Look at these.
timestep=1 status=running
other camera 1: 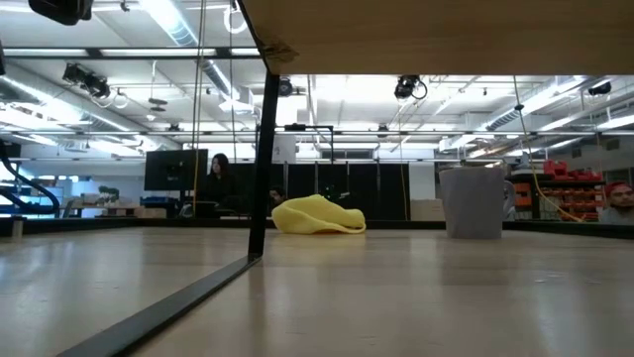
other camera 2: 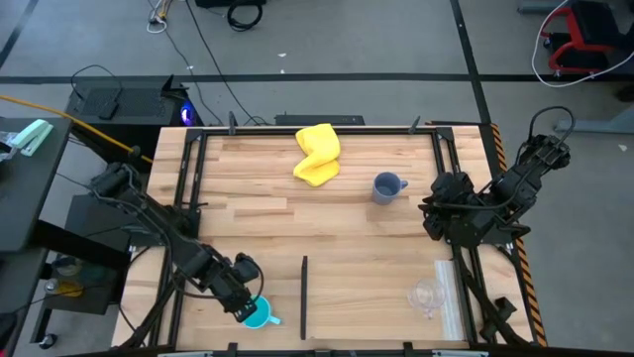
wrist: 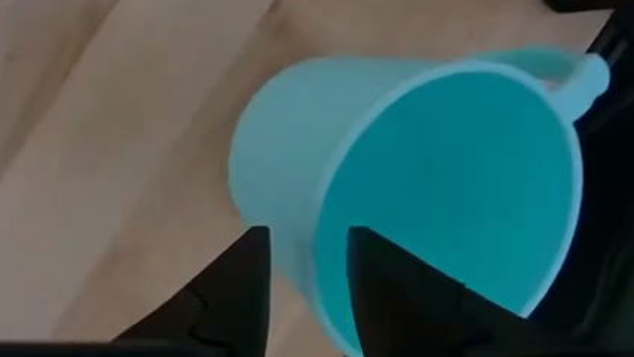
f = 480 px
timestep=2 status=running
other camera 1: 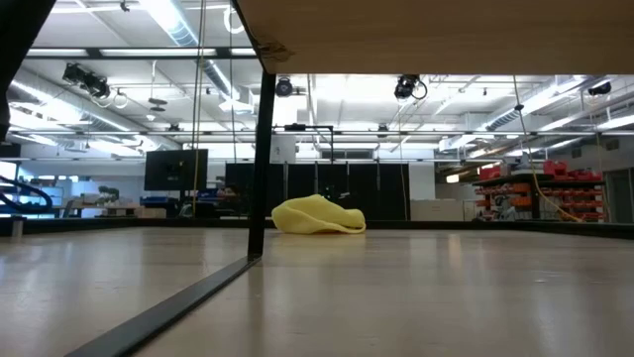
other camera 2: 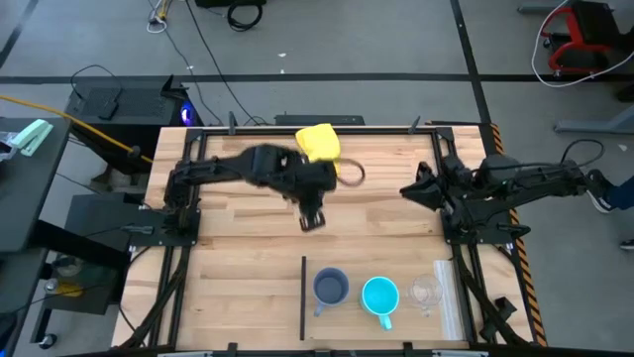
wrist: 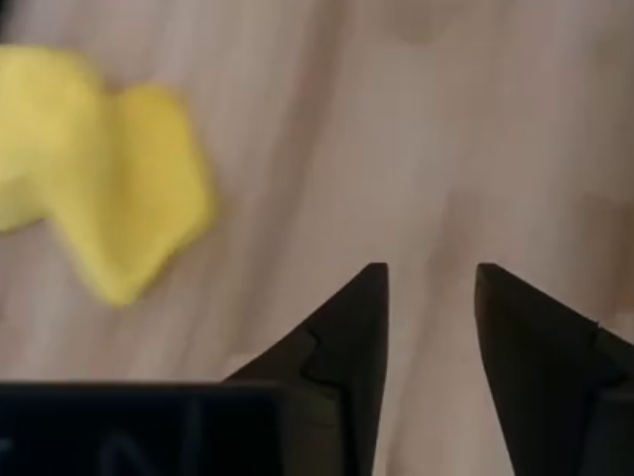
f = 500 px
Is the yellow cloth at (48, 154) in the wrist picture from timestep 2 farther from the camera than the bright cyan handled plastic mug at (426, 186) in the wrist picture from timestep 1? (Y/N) Y
